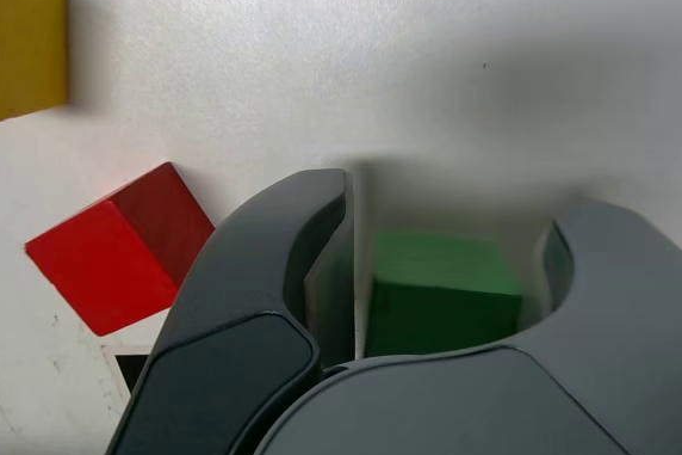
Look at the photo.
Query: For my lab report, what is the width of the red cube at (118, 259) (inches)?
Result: 2.2 inches
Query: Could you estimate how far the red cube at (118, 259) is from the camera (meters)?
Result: 0.153 meters
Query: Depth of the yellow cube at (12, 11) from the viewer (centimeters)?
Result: 13.8 centimeters
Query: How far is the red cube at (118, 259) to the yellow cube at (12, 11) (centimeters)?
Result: 8.0 centimeters
